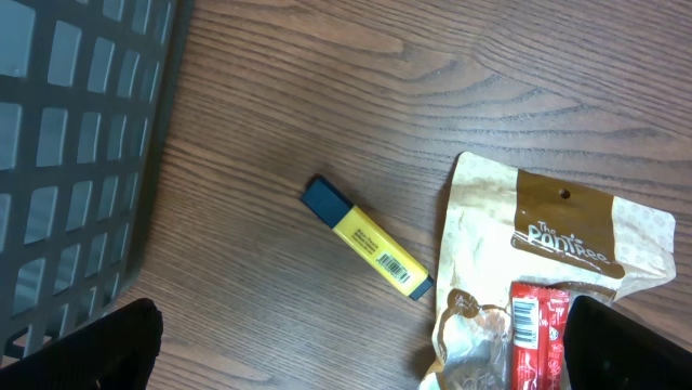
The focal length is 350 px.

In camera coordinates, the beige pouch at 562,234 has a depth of 22.8 centimeters.
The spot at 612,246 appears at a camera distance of 22.8 centimeters.
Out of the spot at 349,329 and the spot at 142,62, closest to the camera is the spot at 142,62.
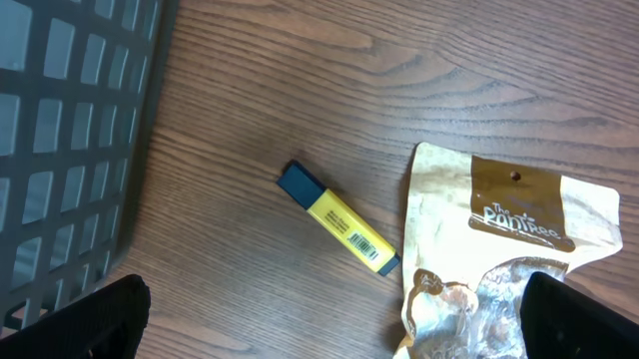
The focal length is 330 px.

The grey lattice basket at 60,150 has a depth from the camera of 16.3 centimeters.
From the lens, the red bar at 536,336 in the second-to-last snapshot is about 22.9 centimeters away.
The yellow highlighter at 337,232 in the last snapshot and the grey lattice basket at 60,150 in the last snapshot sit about 18.2 centimeters from each other.
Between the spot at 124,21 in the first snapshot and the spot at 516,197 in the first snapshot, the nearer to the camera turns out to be the spot at 124,21 in the first snapshot.
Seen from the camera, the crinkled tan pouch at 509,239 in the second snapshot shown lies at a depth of 22.4 centimeters.
